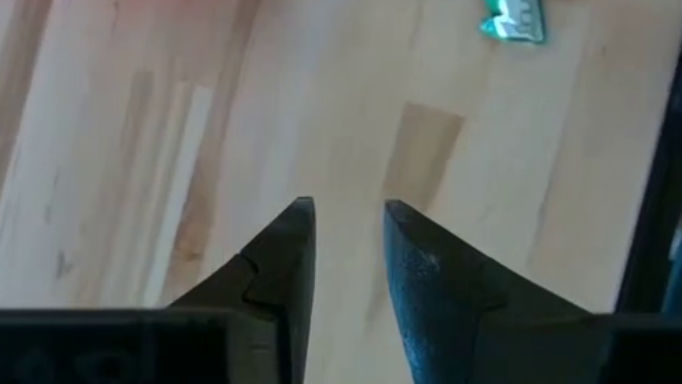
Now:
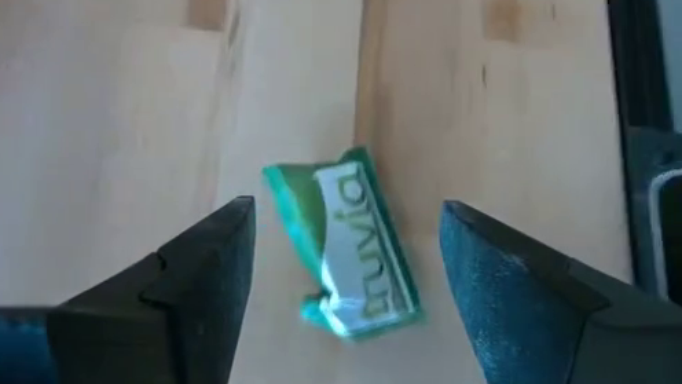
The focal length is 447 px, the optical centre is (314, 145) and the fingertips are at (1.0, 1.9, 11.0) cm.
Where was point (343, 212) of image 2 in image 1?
out of view
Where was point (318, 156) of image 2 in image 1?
out of view
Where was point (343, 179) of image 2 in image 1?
out of view
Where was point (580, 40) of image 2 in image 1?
out of view
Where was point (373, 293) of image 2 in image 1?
[524, 21]
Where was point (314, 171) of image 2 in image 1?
out of view
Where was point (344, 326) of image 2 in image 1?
[505, 32]
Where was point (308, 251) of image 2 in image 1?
out of view
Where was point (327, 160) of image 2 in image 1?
out of view
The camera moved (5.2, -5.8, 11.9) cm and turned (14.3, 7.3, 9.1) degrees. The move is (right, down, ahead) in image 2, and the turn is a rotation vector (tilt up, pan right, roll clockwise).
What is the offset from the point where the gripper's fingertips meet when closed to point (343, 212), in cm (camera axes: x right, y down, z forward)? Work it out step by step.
Same point in image 1: out of view, so can't triangulate
Estimated depth: about 12.4 cm
Right of the camera = (x - centre x) * depth / focal length = (343 - 314) * 12.4 / 447 = 0.8 cm
Down from the camera = (y - centre y) * depth / focal length = (212 - 145) * 12.4 / 447 = 1.9 cm
Offset = (right, down, depth) - fingertips = (0.8, 1.9, 12.4) - (1.0, 1.9, 11.0) = (-0.2, 0.0, 1.4) cm
Is that point where the fingertips would close? maybe
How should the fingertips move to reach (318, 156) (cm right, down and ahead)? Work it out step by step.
Same point in image 1: out of view, so can't triangulate
Estimated depth: about 13.5 cm
Right of the camera = (x - centre x) * depth / focal length = (318 - 314) * 13.5 / 447 = 0.1 cm
Down from the camera = (y - centre y) * depth / focal length = (156 - 145) * 13.5 / 447 = 0.3 cm
Offset = (right, down, depth) - fingertips = (0.1, 0.3, 13.5) - (1.0, 1.9, 11.0) = (-0.9, -1.6, 2.5) cm
Is that point where the fingertips would close? no
